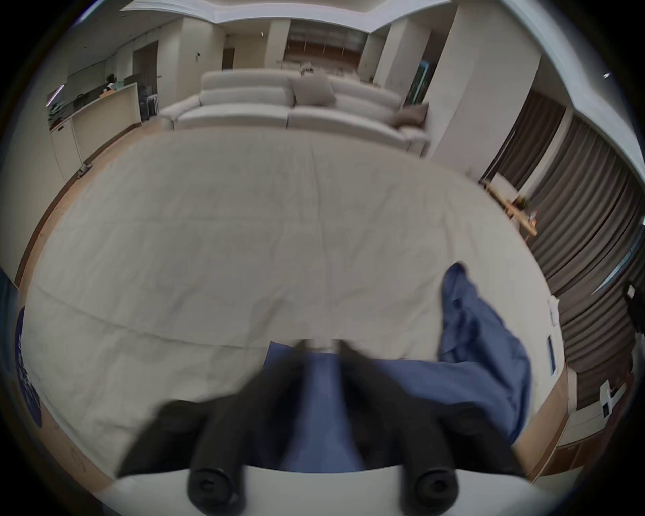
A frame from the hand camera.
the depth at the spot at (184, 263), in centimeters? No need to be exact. Around 24 cm.
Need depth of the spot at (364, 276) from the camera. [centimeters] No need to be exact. Around 29 cm.
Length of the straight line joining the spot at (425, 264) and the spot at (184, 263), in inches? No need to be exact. Around 17 in.
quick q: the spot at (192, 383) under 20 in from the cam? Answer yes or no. Yes.
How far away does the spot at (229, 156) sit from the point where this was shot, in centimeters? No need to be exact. Around 45 cm.
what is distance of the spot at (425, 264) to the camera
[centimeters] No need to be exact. Around 34 cm.
